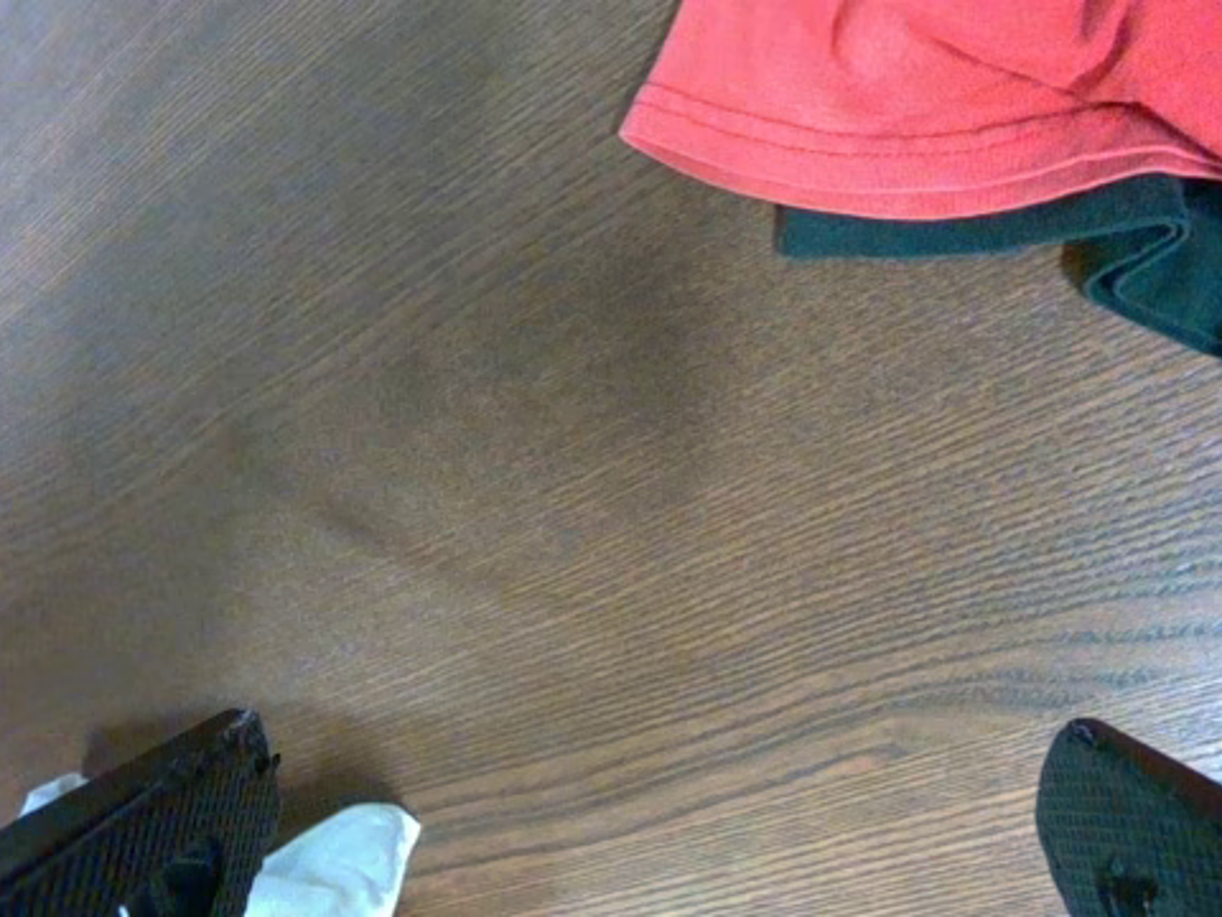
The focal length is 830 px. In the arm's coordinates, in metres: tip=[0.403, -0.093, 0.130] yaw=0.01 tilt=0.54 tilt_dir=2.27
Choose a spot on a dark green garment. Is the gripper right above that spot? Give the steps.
Dark green garment: pixel (1187, 263)
Where the gripper would land: (842, 575)
Gap right in the image ≈ 0.079 m
Gap up in the image ≈ 0.077 m
Image right, in the arm's axes = (cos(yaw), sin(yaw)) = (cos(0.01), sin(0.01)) = (1.000, 0.010)
Image up, in the arm's axes = (-sin(yaw), cos(yaw)) = (-0.010, 1.000)
Move = gap right * image right + gap up * image up = 0.079 * (1.000, 0.010) + 0.077 * (-0.010, 1.000) = (0.078, 0.078) m
Goal = tip + move = (0.403, -0.093) + (0.078, 0.078) = (0.481, -0.015) m
Length of the move = sqrt(0.078^2 + 0.078^2) = 0.110 m
Lined up (within 0.02 m)? 0.110 >= 0.02, so no
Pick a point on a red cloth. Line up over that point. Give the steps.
Red cloth: pixel (910, 110)
Where the gripper would land: (842, 575)
Gap right in the image ≈ 0.017 m
Gap up in the image ≈ 0.120 m
Image right, in the arm's axes = (cos(yaw), sin(yaw)) = (cos(0.01), sin(0.01)) = (1.000, 0.010)
Image up, in the arm's axes = (-sin(yaw), cos(yaw)) = (-0.010, 1.000)
Move = gap right * image right + gap up * image up = 0.017 * (1.000, 0.010) + 0.120 * (-0.010, 1.000) = (0.016, 0.120) m
Goal = tip + move = (0.403, -0.093) + (0.016, 0.120) = (0.419, 0.027) m
Length of the move = sqrt(0.016^2 + 0.120^2) = 0.121 m
Lined up already (within 0.02 m)? 0.121 >= 0.02, so no
